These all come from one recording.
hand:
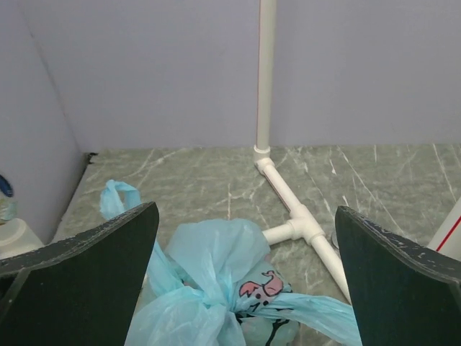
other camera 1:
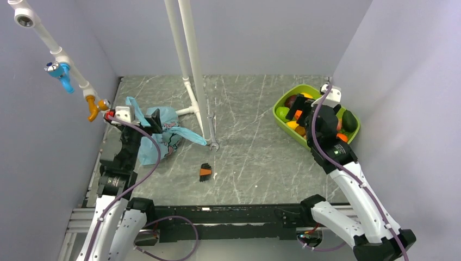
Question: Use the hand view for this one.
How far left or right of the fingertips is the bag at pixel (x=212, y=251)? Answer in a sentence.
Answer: The lateral offset of the bag at pixel (x=212, y=251) from the gripper fingertips is 4.2 cm to the left.

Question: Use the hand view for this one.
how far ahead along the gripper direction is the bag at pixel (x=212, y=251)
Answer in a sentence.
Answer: Depth-wise, along the approach, the bag at pixel (x=212, y=251) lies in front of the fingers by 6.2 cm.

